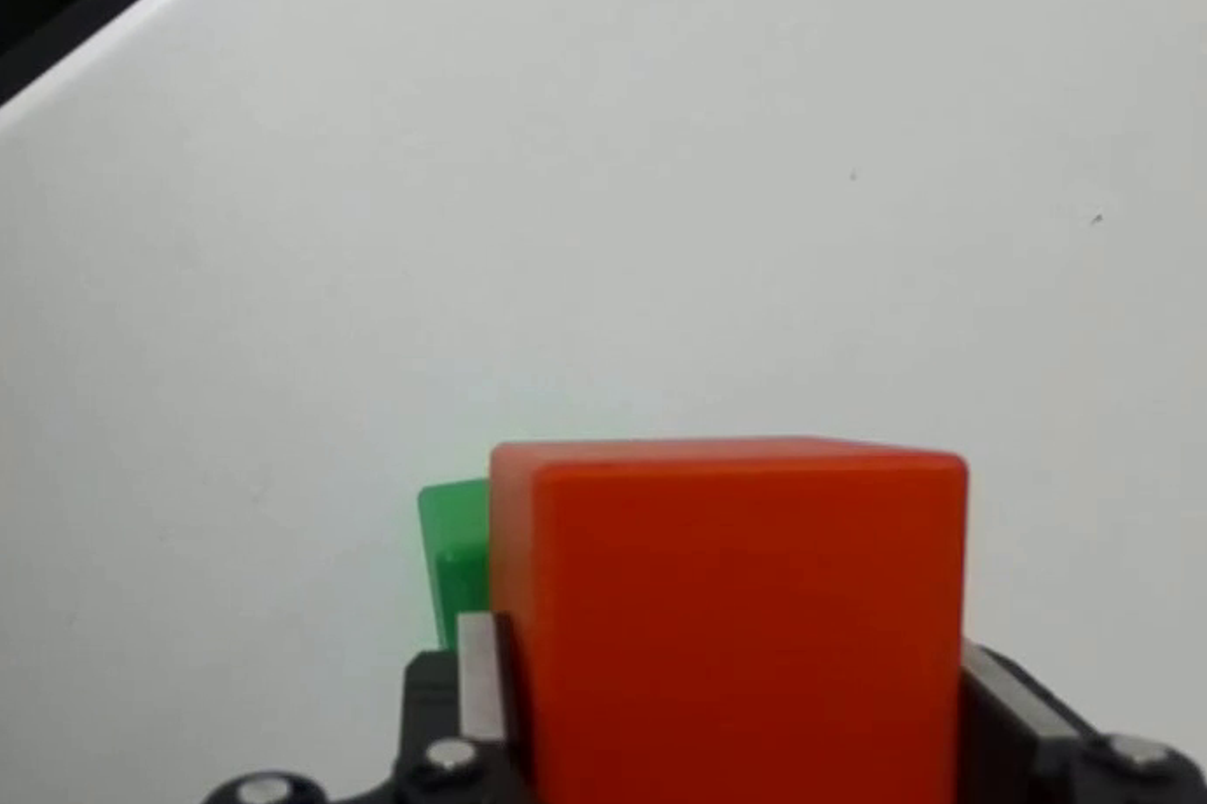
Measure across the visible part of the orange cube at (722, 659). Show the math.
True size ≈ 5.3 cm
Opposite edges: (519, 659), (958, 659)
Size in the image = 958 - 519 = 439 px
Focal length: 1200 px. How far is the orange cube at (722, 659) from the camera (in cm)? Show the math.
Distance = focal length × true size / size in the image = 1200 × 5.3 / 439 = 14.5 cm
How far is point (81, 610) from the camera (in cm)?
23.1
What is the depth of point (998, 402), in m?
0.236
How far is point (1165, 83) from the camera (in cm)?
22.3
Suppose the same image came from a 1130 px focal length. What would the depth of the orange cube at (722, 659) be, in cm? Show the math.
Distance = focal length × true size / size in the image = 1130 × 5.3 / 439 = 13.6 cm
